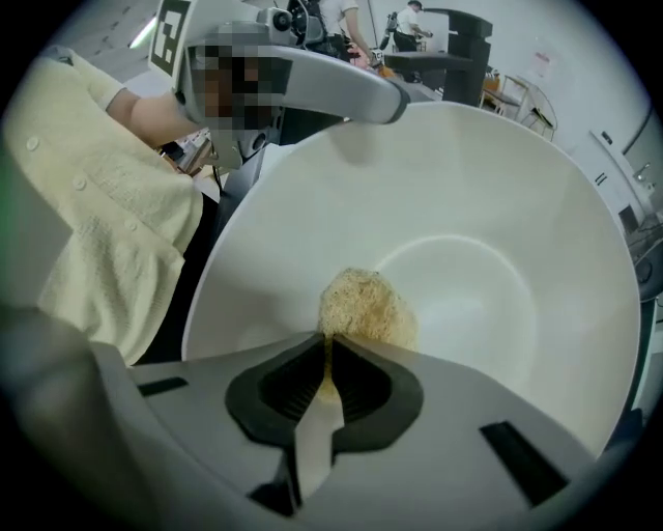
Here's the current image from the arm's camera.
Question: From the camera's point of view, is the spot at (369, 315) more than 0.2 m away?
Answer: Nope.

